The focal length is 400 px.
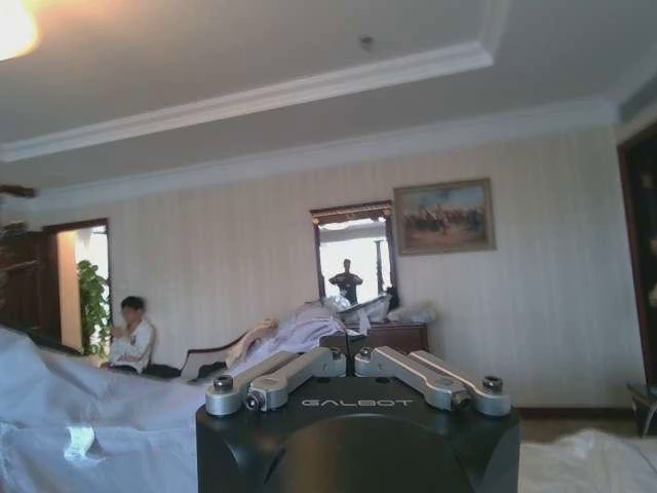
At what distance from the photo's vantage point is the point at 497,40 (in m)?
2.25

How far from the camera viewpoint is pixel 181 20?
6.657ft

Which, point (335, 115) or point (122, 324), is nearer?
point (335, 115)

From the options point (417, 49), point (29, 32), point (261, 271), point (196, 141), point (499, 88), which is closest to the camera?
point (29, 32)

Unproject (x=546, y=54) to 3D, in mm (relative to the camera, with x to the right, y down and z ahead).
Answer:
(1363, -1188, 2436)

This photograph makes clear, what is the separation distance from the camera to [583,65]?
2618mm

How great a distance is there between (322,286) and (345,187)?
36.90 inches

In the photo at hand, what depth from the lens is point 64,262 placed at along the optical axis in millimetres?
4815

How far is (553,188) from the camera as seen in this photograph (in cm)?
326.6

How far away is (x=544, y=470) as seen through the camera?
131.2 centimetres

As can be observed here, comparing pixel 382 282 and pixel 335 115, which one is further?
pixel 382 282

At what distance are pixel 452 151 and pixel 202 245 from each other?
2.57m

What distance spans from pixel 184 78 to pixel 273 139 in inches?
40.97

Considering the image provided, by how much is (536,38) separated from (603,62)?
721 millimetres

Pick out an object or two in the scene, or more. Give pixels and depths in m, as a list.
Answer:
- painting (443,215): 3.483 m

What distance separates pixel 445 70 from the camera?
2.56 meters

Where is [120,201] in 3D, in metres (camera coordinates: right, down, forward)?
(-2.249, -0.522, 4.423)

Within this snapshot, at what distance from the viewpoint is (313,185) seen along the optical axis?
3823 millimetres
